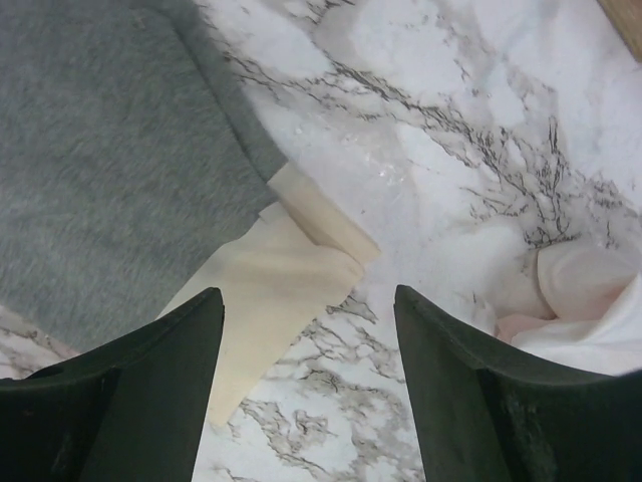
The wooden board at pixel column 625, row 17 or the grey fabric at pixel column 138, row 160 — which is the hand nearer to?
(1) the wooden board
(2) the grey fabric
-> 2
